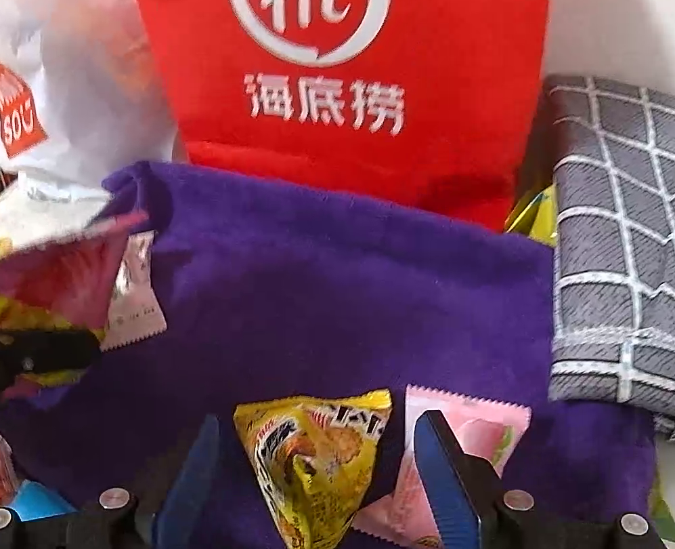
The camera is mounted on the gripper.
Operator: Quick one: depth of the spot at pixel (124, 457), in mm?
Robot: around 171 mm
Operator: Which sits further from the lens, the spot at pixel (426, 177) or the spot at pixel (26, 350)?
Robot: the spot at pixel (426, 177)
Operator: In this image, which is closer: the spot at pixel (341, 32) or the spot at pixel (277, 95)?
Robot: the spot at pixel (341, 32)
